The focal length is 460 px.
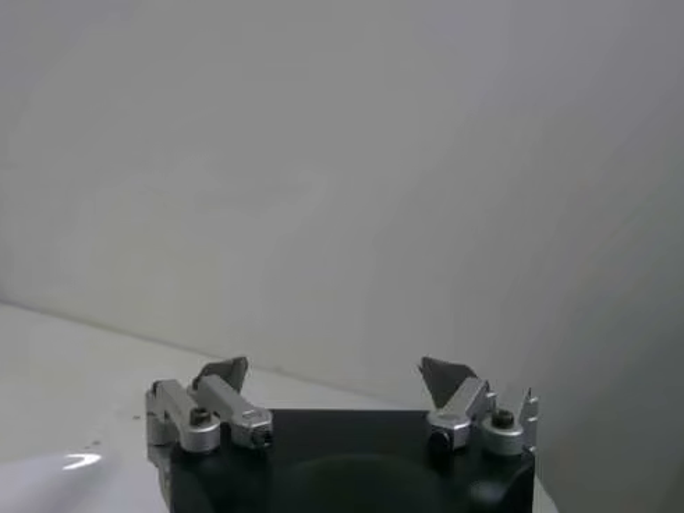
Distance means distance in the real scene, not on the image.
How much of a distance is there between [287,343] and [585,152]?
1.172 ft

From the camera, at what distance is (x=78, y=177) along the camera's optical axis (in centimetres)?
49.4

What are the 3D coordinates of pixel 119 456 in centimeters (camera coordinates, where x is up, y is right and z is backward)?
(-14.4, -16.1, -32.0)

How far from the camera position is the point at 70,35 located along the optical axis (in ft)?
1.574

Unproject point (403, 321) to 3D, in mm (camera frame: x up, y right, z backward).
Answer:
(-69, 64, -497)

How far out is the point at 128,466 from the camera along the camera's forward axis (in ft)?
0.954

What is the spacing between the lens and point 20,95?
491 mm

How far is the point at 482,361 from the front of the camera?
1.635ft

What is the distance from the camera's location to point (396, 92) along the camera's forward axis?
45.6 centimetres

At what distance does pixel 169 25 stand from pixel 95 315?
1.083ft

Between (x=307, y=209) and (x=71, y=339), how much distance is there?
0.940 ft

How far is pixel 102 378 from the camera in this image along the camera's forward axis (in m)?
0.414

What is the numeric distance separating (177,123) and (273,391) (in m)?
0.298

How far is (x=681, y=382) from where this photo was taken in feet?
1.588

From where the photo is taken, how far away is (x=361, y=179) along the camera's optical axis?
47.3 centimetres

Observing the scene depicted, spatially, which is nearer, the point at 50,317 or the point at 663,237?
the point at 663,237

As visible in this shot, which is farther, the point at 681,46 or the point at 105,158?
the point at 105,158

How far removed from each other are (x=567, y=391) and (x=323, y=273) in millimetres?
285

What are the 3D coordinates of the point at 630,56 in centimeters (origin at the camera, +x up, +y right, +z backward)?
(18.3, 26.3, -43.8)

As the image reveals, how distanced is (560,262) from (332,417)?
38.5cm
